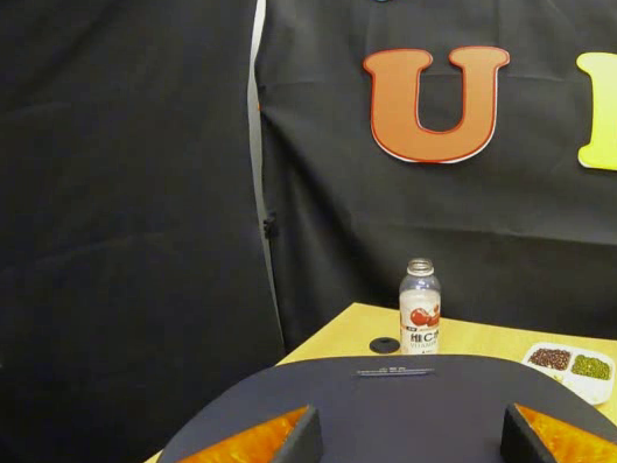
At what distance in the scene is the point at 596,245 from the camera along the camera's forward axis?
553 mm

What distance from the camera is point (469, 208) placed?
2.244 feet

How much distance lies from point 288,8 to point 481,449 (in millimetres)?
1050

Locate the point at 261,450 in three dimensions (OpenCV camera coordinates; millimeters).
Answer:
(-23, 87, 113)

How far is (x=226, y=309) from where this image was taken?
0.928 meters

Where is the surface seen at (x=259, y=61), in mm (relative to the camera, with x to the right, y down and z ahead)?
(-161, -500, 887)

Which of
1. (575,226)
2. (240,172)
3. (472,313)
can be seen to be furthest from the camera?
(240,172)

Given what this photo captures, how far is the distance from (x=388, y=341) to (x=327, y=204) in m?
0.382

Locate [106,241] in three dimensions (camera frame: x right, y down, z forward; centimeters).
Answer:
(-44.9, 1.3, 72.6)

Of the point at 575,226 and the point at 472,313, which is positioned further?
the point at 472,313

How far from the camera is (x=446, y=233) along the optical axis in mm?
718

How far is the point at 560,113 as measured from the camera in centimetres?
55.5

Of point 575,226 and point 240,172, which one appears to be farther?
point 240,172

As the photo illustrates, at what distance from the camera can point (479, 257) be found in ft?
2.255

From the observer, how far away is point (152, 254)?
79.8 centimetres

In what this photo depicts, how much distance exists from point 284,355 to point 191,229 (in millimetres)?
493

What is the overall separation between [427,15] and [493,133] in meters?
0.343

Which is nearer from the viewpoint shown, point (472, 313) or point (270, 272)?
point (472, 313)

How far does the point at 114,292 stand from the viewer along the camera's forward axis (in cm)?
74.8

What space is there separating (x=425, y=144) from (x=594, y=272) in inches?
17.98

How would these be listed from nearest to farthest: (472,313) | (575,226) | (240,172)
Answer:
(575,226)
(472,313)
(240,172)

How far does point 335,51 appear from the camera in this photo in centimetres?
78.4

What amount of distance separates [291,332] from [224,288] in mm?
259
